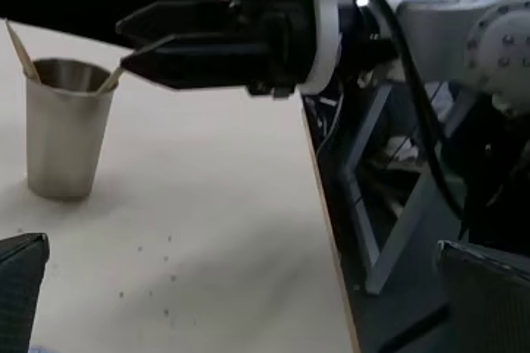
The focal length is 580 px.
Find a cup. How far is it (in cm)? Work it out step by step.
Position in the image: (65, 132)
Edge pixels: (44, 196), (77, 61)
Size in the image = √((77 − 44)² + (196 − 61)²) = 139 px
Real size ≈ 9.5 cm
Depth = focal length × real size / size in the image = 580 × 9.5 / 139 = 39.6 cm
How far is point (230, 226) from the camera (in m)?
0.43
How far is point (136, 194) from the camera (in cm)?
44.1
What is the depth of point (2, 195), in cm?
40.0
